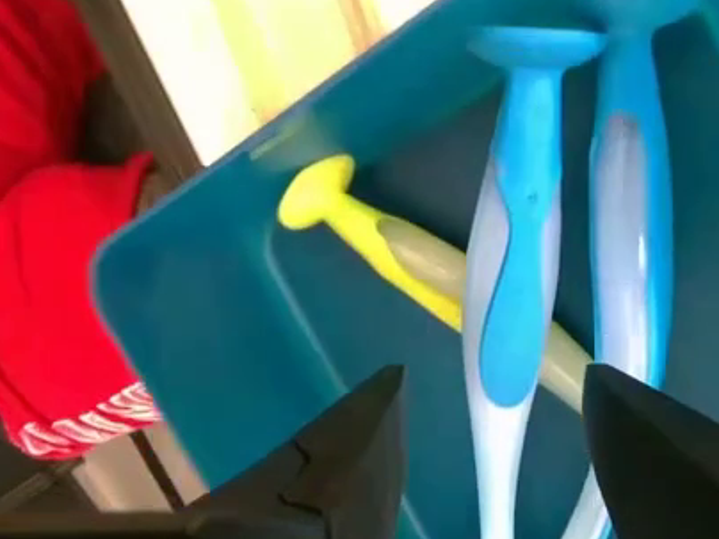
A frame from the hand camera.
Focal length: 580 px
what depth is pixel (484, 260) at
138 millimeters
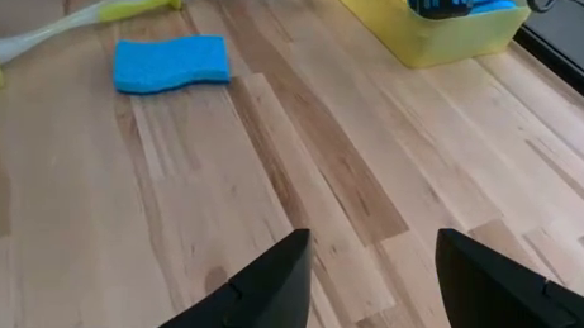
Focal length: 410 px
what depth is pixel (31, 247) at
298 millimeters
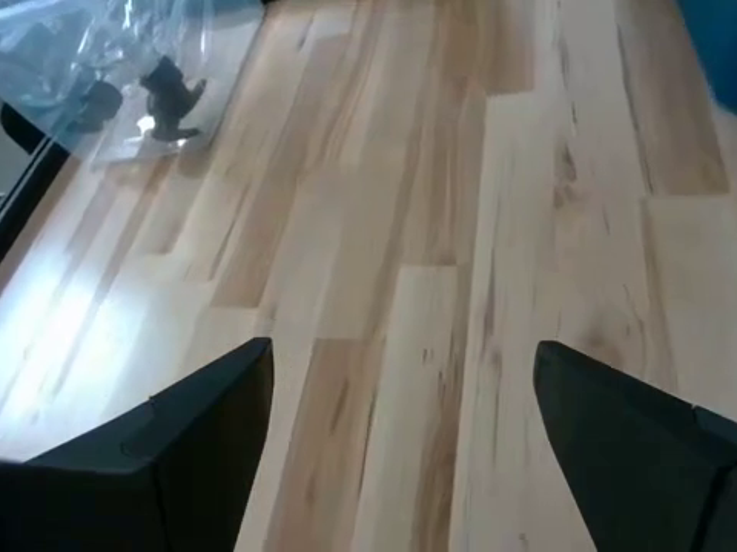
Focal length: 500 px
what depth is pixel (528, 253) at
280 millimeters
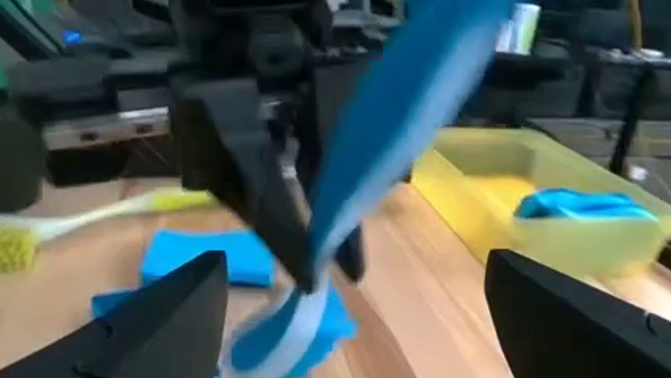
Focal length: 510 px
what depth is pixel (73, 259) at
427 millimeters
